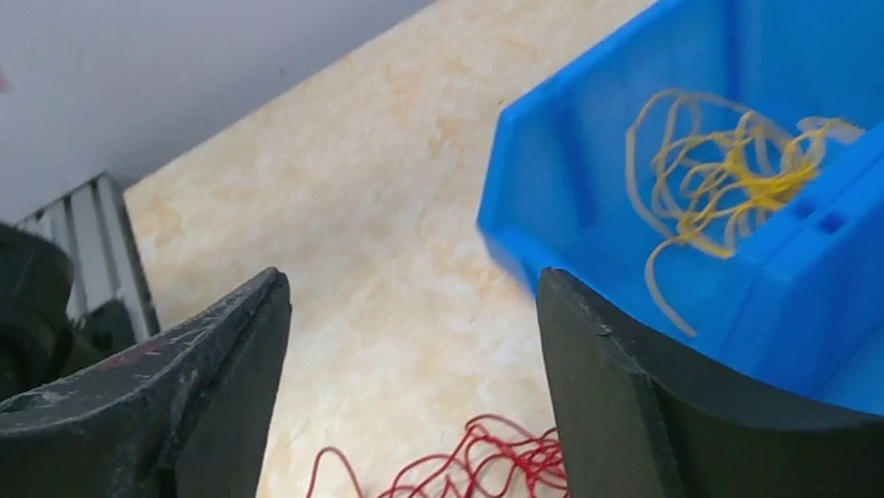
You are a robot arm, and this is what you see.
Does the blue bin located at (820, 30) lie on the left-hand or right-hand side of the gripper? Easy: right.
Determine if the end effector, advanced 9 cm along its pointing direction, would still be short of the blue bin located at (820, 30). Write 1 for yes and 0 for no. 1
